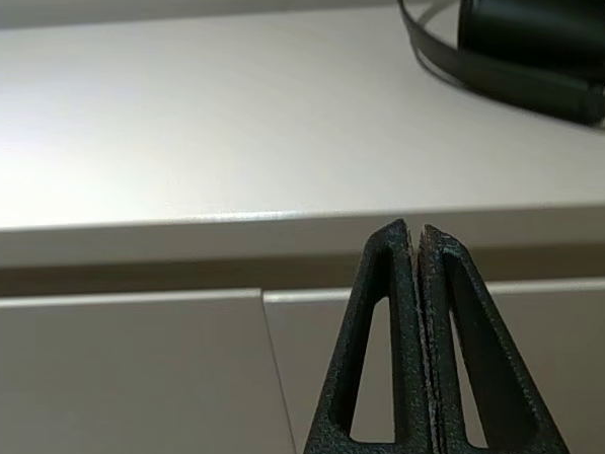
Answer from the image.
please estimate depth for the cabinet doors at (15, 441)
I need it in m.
0.450 meters.

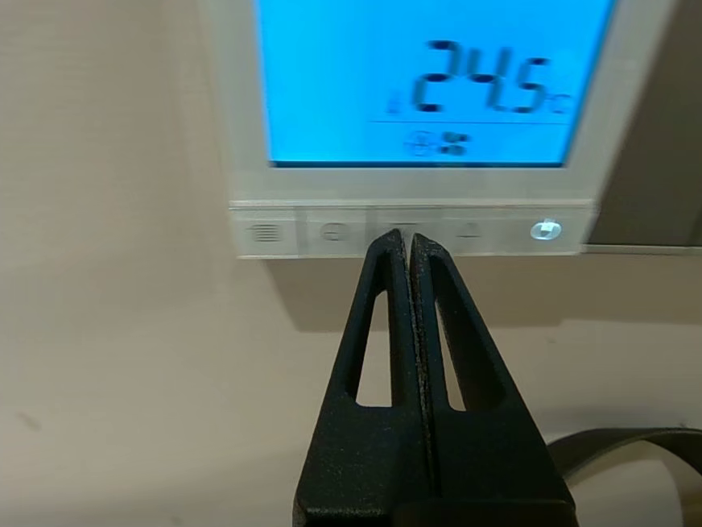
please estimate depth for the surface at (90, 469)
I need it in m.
0.215 meters.

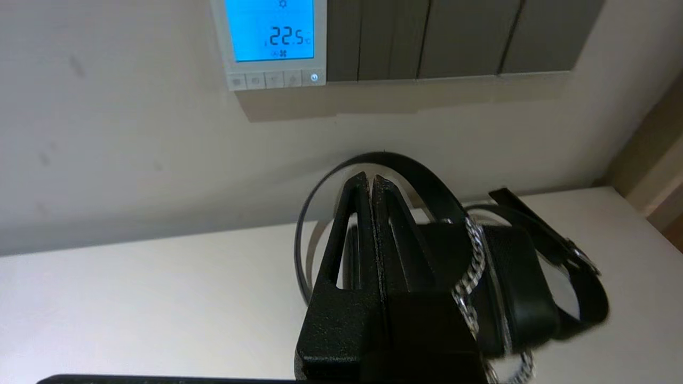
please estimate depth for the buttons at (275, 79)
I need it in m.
0.295 meters.

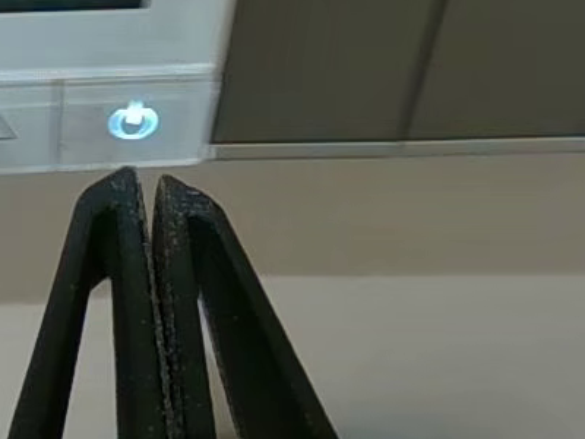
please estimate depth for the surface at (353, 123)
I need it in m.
0.138 meters.

